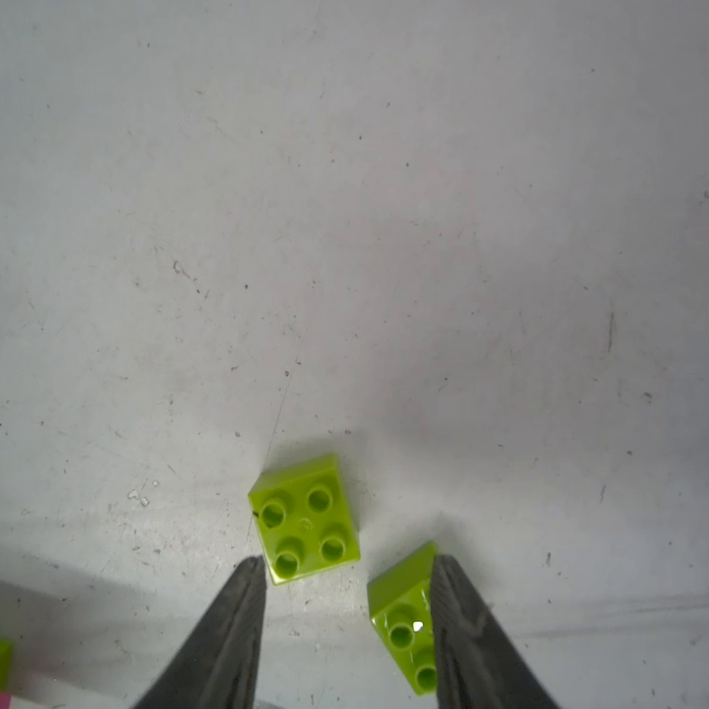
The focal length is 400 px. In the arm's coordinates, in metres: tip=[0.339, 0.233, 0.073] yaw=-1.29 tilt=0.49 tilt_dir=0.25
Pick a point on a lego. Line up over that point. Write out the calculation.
Lego: pixel (301, 510)
Where the gripper would land: (351, 516)
Error right in the image ≈ -0.016 m
Error up in the image ≈ 0.002 m
Image right, in the arm's axes = (cos(yaw), sin(yaw)) = (cos(-1.29), sin(-1.29)) = (0.277, -0.961)
Image up, in the arm's axes = (-sin(yaw), cos(yaw)) = (0.961, 0.277)
Move = error right × image right + error up × image up = -0.016 × (0.277, -0.961) + 0.002 × (0.961, 0.277) = (-0.003, 0.016) m
Target = tip + move = (0.339, 0.233) + (-0.003, 0.016) = (0.336, 0.249) m
Distance to move = √((-0.003)² + 0.016²) = 0.016 m
Already lined up (within 0.02 m)? 0.016 < 0.02, so yes
